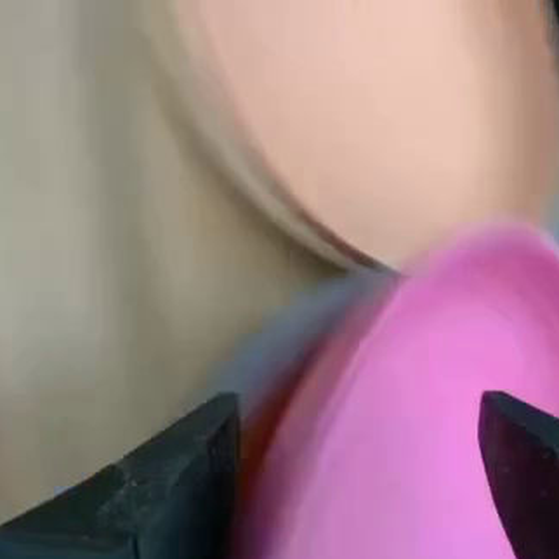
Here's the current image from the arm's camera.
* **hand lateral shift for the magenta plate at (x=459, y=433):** 3.3 cm to the right
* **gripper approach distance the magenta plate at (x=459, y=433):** 5.8 cm
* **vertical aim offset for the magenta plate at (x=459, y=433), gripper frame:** 4.2 cm down
